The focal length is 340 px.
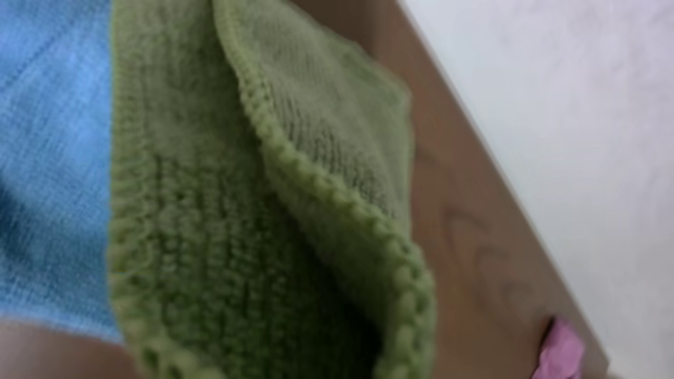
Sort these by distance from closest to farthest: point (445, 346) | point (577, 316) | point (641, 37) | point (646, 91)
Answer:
point (641, 37) → point (646, 91) → point (445, 346) → point (577, 316)

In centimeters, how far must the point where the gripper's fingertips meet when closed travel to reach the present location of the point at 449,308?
38.1

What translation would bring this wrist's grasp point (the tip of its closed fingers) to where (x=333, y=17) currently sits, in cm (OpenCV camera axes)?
(-0.4, -17.2, 17.7)

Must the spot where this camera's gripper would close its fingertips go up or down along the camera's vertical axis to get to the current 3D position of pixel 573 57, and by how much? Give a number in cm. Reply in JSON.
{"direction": "up", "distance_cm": 15.3}

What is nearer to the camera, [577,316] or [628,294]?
[628,294]

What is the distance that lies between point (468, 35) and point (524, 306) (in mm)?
449

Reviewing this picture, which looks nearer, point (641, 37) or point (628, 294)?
point (641, 37)

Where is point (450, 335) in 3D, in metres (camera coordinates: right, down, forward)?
(0.144, 0.188, 0.441)

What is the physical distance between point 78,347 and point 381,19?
330 mm

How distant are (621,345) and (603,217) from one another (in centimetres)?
59.5

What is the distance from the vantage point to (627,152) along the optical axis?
362 mm

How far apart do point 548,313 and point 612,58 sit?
491 mm

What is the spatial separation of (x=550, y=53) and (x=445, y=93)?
0.324 ft

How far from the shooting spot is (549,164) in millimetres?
430

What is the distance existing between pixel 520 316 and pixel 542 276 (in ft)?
0.27

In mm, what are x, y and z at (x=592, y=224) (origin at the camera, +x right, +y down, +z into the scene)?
(370, 50, 495)

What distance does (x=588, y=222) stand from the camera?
0.49 m

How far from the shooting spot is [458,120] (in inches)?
15.16

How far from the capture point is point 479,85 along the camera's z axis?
0.37 metres

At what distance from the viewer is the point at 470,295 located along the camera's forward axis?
45.3 cm

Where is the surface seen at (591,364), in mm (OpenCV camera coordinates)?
(611, 423, 820)

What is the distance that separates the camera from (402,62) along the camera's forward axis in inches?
12.71

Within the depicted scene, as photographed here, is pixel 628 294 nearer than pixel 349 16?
No

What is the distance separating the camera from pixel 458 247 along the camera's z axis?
421 mm

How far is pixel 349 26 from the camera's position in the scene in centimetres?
28.2

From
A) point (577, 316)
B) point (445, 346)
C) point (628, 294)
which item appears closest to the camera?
point (445, 346)
